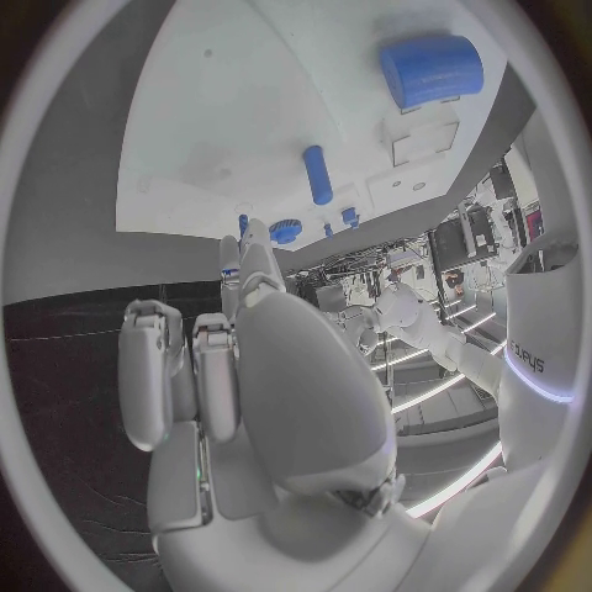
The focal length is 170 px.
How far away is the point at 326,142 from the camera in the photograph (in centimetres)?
12.2

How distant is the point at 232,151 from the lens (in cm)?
11.0

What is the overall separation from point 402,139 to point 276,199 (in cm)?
15.1

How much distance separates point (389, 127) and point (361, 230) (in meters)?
0.335

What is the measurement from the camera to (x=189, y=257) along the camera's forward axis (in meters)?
0.313

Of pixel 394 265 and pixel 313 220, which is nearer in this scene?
pixel 313 220

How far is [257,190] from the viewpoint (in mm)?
172

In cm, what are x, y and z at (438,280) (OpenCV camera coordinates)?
(63.1, -5.2, 54.2)

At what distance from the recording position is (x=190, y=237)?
0.769ft

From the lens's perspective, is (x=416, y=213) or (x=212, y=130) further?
(x=416, y=213)

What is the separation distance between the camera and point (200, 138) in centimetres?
8.9

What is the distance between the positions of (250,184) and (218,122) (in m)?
0.076

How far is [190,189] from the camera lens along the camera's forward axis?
133 millimetres

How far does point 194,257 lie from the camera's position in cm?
31.9

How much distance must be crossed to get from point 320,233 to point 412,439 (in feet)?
12.638

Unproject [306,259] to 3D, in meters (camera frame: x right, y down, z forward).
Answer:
(0.064, -0.117, 0.660)

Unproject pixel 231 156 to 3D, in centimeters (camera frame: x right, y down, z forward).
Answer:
(-4.9, -9.3, 11.5)

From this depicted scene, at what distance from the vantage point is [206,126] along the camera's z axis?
82 millimetres

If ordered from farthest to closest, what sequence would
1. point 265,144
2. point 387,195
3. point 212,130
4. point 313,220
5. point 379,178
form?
point 313,220 > point 387,195 > point 379,178 > point 265,144 > point 212,130

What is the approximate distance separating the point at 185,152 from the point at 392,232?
0.595m

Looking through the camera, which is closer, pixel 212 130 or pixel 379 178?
pixel 212 130

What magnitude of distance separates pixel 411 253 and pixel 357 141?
91.6cm

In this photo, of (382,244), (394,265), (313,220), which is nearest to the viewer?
(313,220)
